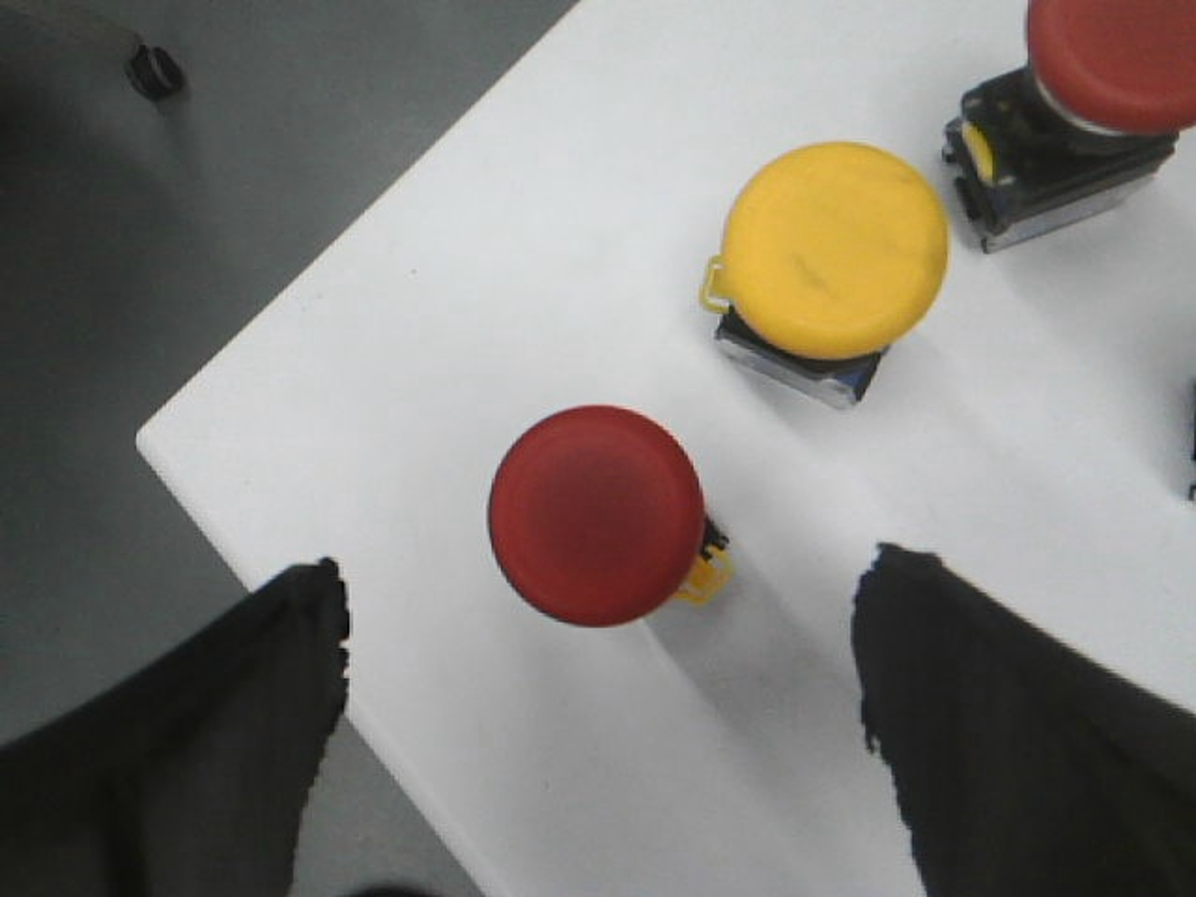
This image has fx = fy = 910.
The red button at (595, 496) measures 3.8 cm across.
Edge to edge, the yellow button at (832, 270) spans 3.8 cm.
